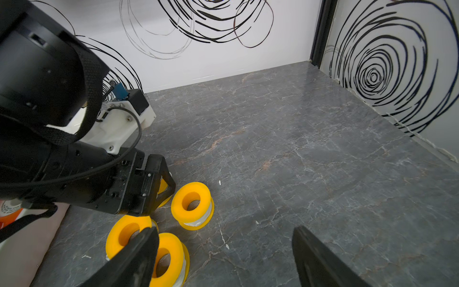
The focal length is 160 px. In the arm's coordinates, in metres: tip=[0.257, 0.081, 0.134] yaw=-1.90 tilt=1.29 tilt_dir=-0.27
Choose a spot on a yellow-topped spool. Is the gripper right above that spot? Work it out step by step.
Yellow-topped spool: pixel (172, 247)
Where the gripper would land: (247, 279)
Gap right in the picture ≈ -0.082 m
Gap up in the picture ≈ 0.025 m
Picture right, in the arm's axes = (cos(yaw), sin(yaw)) = (cos(-1.90), sin(-1.90)) = (-0.323, -0.946)
Picture up, in the arm's axes = (-sin(yaw), cos(yaw)) = (0.946, -0.323)
Move = gap right * picture right + gap up * picture up = -0.082 * (-0.323, -0.946) + 0.025 * (0.946, -0.323) = (0.050, 0.069) m
New position = tip + move = (0.257, 0.081) + (0.050, 0.069) = (0.307, 0.150) m
Length of the move = sqrt(0.050^2 + 0.069^2) = 0.085 m
Lined up (within 0.02 m)? 0.085 >= 0.02, so no
